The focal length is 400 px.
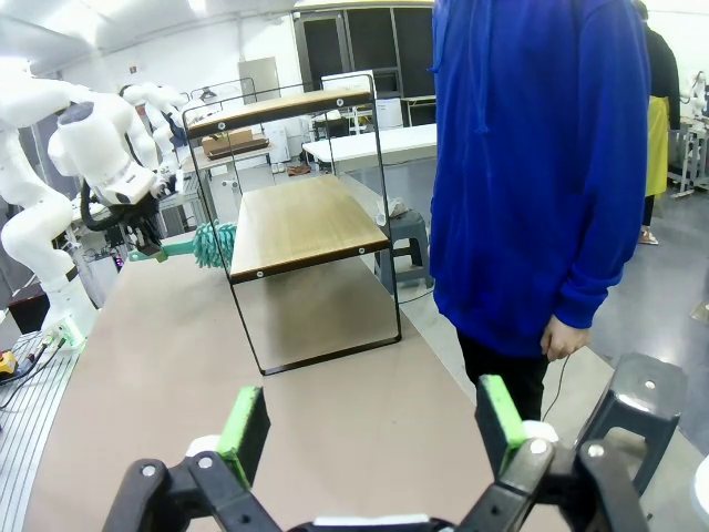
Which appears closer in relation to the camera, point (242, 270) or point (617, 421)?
point (242, 270)

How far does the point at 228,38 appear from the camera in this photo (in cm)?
511.2

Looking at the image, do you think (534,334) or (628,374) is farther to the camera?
(628,374)

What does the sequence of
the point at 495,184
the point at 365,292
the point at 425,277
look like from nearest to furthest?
the point at 495,184
the point at 365,292
the point at 425,277

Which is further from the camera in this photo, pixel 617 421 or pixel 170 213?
pixel 170 213

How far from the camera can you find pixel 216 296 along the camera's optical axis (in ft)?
2.512

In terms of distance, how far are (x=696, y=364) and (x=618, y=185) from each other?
1.672 meters

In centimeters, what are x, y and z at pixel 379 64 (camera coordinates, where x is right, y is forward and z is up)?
(47.5, 724.2, 423.3)

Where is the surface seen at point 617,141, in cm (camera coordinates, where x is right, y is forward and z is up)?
(32.7, 40.3, 16.8)

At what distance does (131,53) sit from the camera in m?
4.453

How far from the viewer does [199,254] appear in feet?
2.532

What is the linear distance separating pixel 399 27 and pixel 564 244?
8.253m

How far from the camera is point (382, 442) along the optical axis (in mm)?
417

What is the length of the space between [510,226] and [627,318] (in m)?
1.715

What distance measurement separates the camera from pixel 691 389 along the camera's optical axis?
1250 millimetres

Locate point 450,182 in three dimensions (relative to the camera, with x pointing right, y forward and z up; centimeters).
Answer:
(16.9, 68.5, 16.6)

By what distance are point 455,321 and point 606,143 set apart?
451mm

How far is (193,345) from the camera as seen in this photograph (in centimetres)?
62.8

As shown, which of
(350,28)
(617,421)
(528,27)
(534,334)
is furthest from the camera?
(350,28)

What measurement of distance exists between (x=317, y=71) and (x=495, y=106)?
712.2cm

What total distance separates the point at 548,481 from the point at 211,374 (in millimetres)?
550

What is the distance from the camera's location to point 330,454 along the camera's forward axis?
411mm

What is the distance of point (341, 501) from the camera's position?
0.356 m
